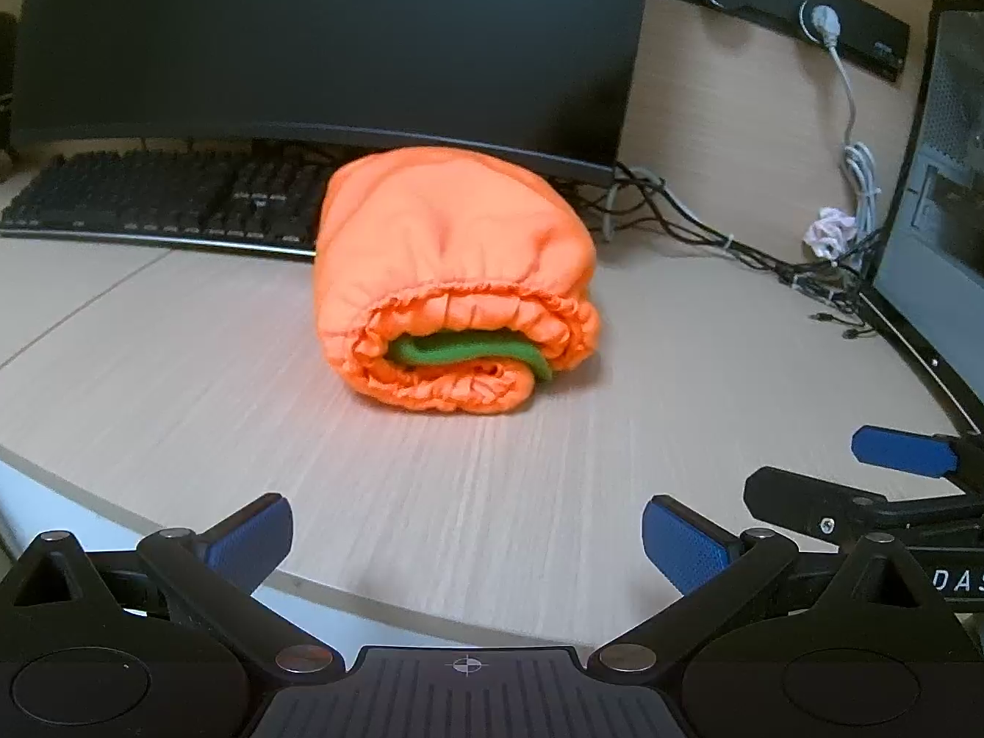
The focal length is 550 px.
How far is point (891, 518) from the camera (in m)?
0.125
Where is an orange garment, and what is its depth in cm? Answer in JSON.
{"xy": [457, 270], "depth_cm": 26.4}
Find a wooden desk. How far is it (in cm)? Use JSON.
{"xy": [170, 381], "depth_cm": 28.7}
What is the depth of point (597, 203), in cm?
61.6
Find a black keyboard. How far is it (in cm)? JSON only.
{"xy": [170, 197], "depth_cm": 45.2}
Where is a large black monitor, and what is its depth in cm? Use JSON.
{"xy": [332, 13], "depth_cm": 39.9}
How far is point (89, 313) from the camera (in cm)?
33.3
